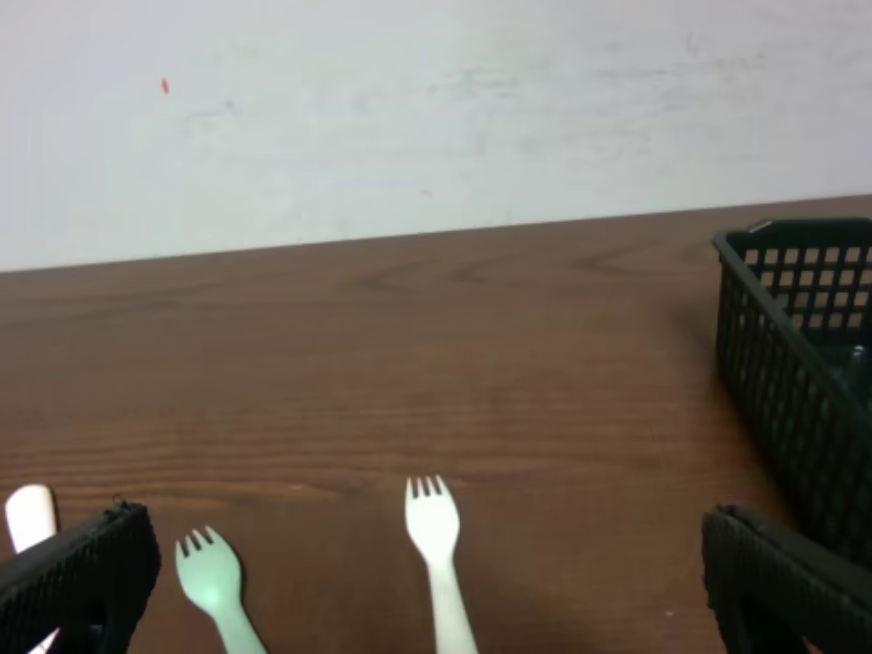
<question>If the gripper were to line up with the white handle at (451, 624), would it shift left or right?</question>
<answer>right</answer>
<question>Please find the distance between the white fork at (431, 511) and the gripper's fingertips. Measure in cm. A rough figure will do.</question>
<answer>20 centimeters</answer>
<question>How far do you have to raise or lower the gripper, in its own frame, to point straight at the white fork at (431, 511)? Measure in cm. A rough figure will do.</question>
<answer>down by 14 centimeters</answer>
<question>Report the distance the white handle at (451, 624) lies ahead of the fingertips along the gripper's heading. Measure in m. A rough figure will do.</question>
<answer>0.10 meters</answer>
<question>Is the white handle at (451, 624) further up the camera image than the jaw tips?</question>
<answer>no</answer>
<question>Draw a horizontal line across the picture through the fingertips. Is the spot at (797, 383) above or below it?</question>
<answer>above</answer>
